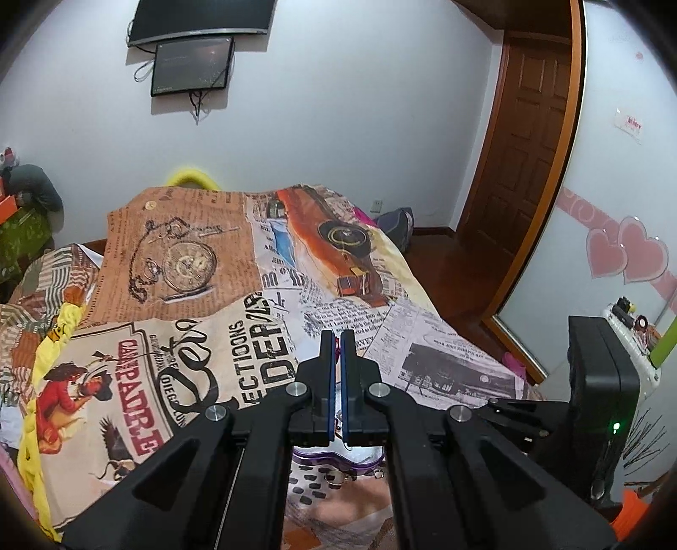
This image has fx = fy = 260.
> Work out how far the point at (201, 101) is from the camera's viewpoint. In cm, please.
95.3cm
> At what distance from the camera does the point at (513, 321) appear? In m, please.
1.128m
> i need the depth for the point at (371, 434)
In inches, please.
2.5in
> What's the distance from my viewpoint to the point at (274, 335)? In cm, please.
32.5cm
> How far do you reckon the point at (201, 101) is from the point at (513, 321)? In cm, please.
195.5cm
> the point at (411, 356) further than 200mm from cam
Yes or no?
yes
